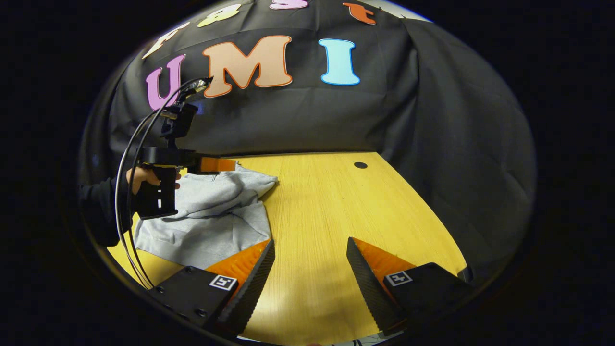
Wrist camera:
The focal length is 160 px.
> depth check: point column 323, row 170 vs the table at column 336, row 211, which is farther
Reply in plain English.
My answer is point column 323, row 170.
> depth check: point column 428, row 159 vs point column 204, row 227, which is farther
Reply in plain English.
My answer is point column 428, row 159.
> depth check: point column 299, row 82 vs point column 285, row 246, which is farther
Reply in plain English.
My answer is point column 299, row 82.
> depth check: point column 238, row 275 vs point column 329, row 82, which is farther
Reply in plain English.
My answer is point column 329, row 82.
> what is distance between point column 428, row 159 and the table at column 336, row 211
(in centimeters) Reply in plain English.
They're about 63.9 cm apart.
